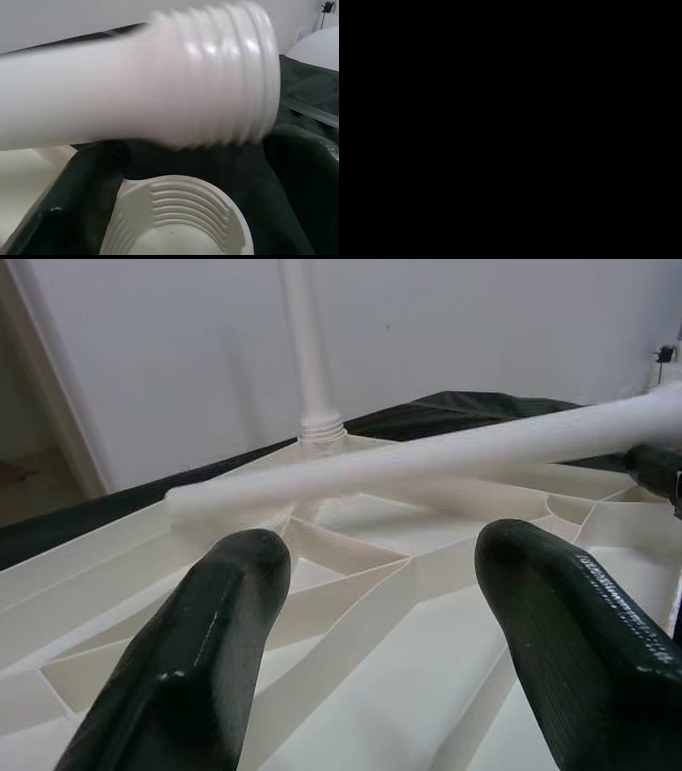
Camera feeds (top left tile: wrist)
Measured from the camera, the farther of point [253, 108] and point [229, 199] is point [229, 199].
The camera is separated from the threaded socket at [176, 220] by 4.8 in.
Straight-line distance, point [229, 199] to the threaded socket at [176, 220]: 1.3 in.
Of point [270, 111] and point [201, 240], the one with the larger depth is point [201, 240].
The camera sees point [76, 84] at a depth of 2.8 in.
The distance from point [109, 131] to point [201, 240] is 3.0 in.
Point [99, 245] lies at a distance from point [270, 111] of about 2.6 in.
The scene depth at point [109, 131] is 3.1 in.
